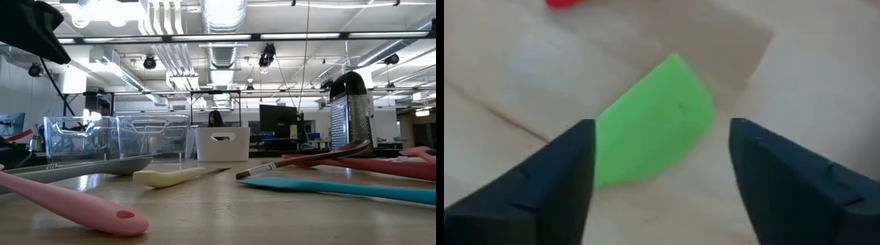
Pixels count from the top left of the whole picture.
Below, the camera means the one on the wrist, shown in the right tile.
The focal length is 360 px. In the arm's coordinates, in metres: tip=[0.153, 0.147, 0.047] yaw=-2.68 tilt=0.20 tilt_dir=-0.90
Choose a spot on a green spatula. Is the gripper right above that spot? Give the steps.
Green spatula: pixel (653, 122)
Where the gripper would land: (664, 94)
Gap right in the picture ~ -0.006 m
Gap up in the picture ~ -0.014 m
Picture right, in the arm's axes = (cos(yaw), sin(yaw)) = (cos(-2.68), sin(-2.68)) = (-0.895, -0.445)
Picture up, in the arm's axes = (-sin(yaw), cos(yaw)) = (0.445, -0.895)
Move = gap right * picture right + gap up * picture up = -0.006 * (-0.895, -0.445) + (-0.014) * (0.445, -0.895) = (-0.001, 0.015) m
New position = tip + move = (0.153, 0.147) + (-0.001, 0.015) = (0.152, 0.162) m
Distance to move = sqrt((-0.001)**2 + 0.015**2) = 0.015 m
Lined up (within 0.02 m)? 0.015 < 0.02, so yes
